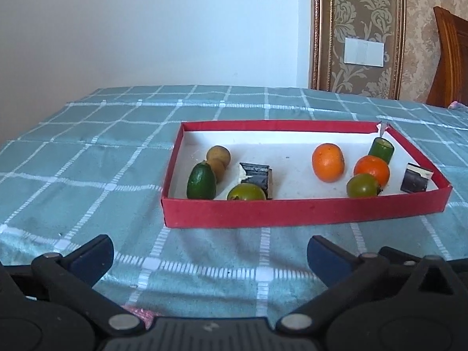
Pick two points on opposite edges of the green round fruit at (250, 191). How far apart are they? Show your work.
Real span ≈ 3.1 cm
Opposite edges: (229, 191), (263, 191)
Span in pixels = 263 − 229 = 34 px
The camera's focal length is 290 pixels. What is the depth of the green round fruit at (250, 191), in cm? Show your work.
Distance from the camera = focal length × real span / span in pixels = 290 × 3.1 / 34 = 26.4 cm
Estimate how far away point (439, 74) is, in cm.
90.9
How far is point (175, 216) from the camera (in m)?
0.257
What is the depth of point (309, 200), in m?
0.241
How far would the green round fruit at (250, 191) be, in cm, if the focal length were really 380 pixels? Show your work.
Distance from the camera = focal length × real span / span in pixels = 380 × 3.1 / 34 = 34.6 cm
